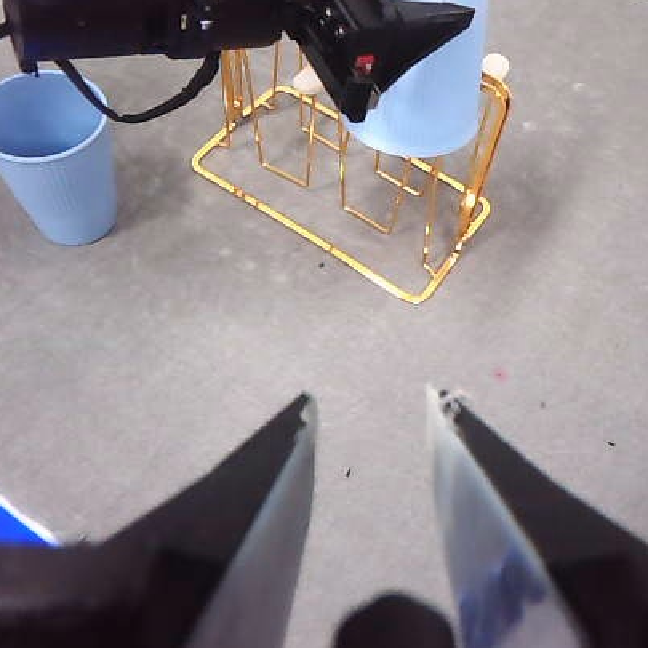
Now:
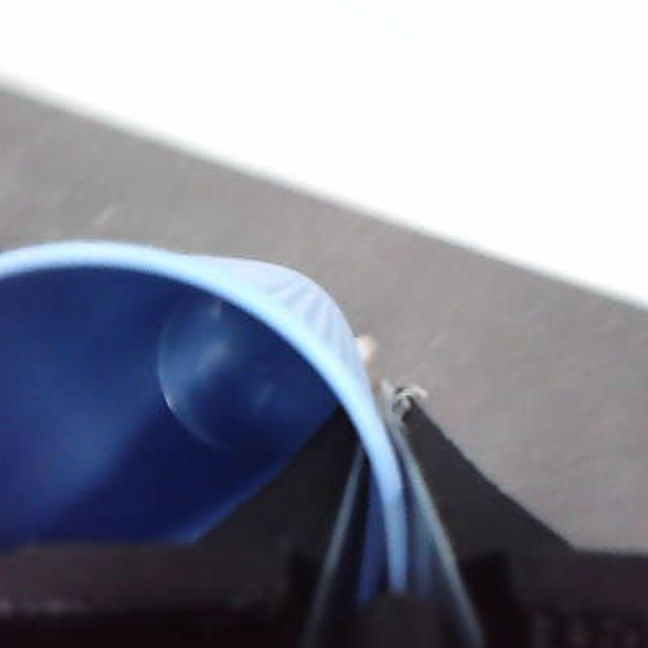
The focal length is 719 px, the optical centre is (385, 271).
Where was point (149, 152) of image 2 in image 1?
out of view
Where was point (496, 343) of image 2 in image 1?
[635, 94]
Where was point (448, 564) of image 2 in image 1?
on the gripper
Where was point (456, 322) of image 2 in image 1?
[593, 68]
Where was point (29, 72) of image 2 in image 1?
out of view
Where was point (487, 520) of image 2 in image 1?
on the gripper
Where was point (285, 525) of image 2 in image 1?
on the gripper
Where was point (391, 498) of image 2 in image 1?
moved
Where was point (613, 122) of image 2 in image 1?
out of view
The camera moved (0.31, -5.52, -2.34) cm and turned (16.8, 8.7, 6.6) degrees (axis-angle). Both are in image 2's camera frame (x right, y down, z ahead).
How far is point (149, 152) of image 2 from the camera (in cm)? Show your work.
Same point in image 1: out of view, so can't triangulate
Estimated depth ≈ 96.3 cm
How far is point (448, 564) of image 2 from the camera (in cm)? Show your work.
Same point in image 1: it moves with the camera, so can't triangulate
Estimated depth ≈ 7.8 cm
